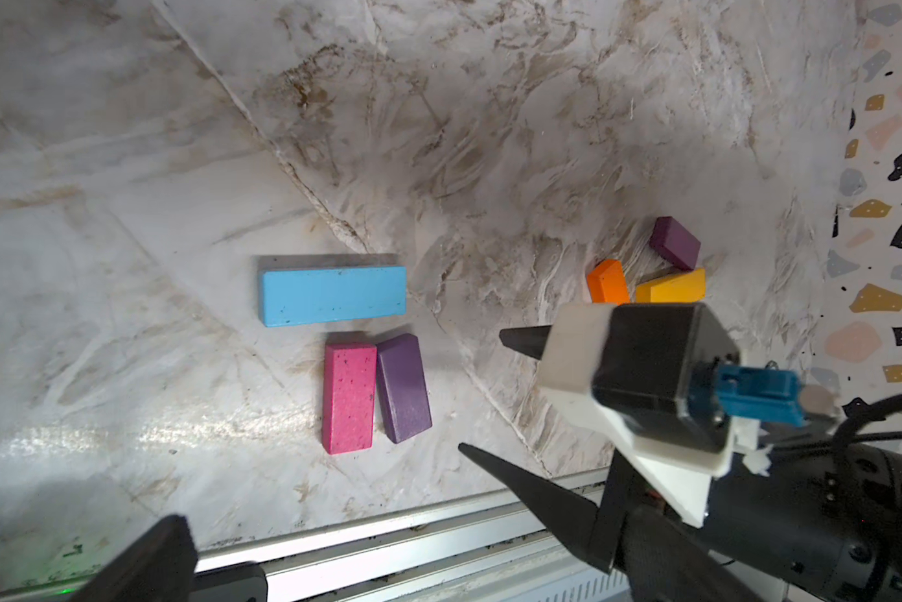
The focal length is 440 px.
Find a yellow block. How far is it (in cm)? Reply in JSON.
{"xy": [683, 288], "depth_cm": 42.3}
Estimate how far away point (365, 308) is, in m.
0.259
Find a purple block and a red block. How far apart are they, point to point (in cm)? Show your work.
Purple block: at (402, 377), depth ≈ 27.7 cm
Red block: at (350, 359), depth ≈ 25.7 cm
Offset in the image plane ≈ 3.3 cm
Depth offset = 27.7 - 25.7 = 2.0 cm
Straight-line distance = √(offset in the image plane² + depth offset²) = √(3.3² + 2.0²) = 3.9 cm
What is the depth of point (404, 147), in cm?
27.6
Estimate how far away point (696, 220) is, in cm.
44.9
